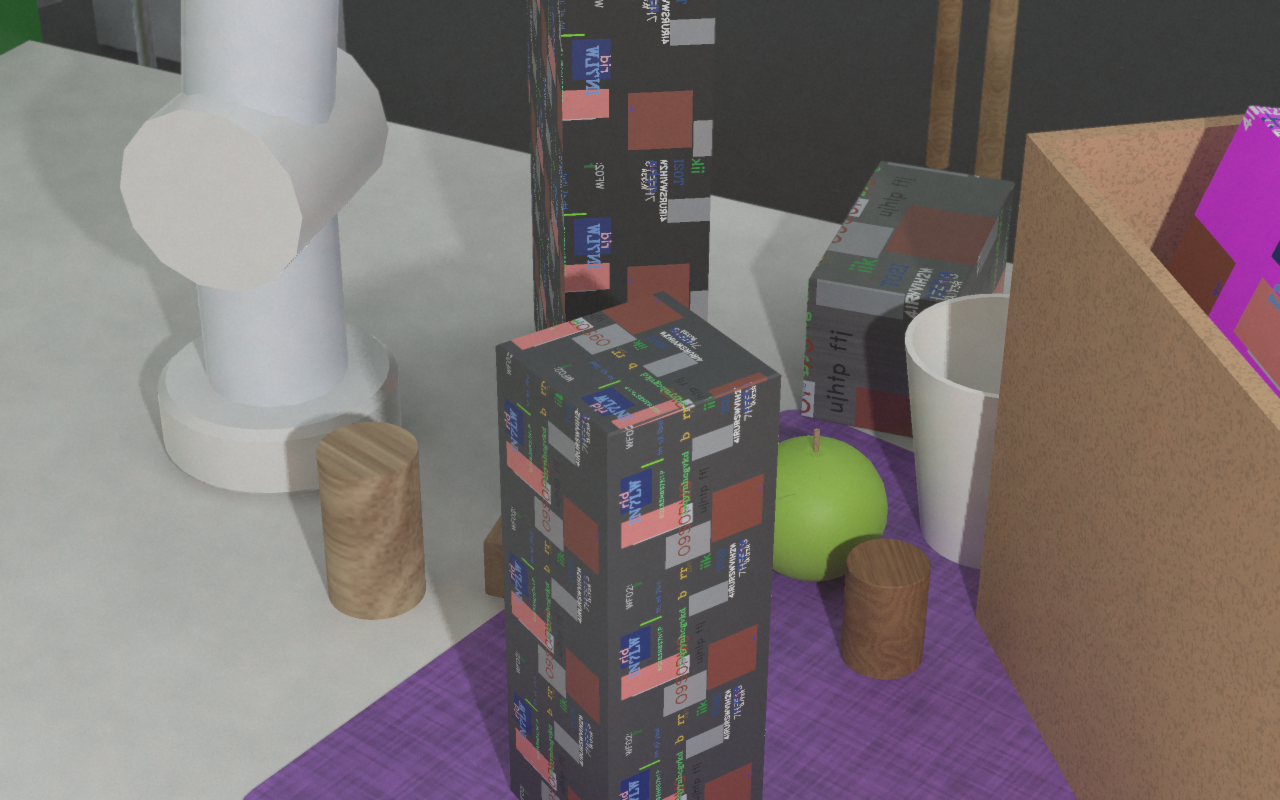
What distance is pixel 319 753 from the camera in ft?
2.777

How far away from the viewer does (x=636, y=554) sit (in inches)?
27.98

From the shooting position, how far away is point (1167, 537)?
0.720 m

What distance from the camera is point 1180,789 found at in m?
0.732

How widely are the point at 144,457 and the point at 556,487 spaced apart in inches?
14.30

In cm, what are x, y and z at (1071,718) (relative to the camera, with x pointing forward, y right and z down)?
(82.3, 16.0, 11.8)

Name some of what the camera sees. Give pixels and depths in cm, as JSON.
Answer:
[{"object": "box", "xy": [892, 279], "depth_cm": 101.1}]

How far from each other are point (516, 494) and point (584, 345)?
5.9 cm

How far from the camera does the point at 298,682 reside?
88.4cm

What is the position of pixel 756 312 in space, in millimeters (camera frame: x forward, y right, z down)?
(1140, 60, -45)

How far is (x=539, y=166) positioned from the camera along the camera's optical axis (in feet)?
3.333

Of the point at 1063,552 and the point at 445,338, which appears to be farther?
the point at 445,338

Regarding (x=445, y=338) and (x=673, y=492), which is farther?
(x=445, y=338)

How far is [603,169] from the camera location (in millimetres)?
876

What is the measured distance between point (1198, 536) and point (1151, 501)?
0.035m

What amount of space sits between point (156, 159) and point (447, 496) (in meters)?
0.197

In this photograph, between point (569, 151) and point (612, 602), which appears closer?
point (612, 602)

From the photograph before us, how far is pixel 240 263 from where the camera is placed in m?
0.939
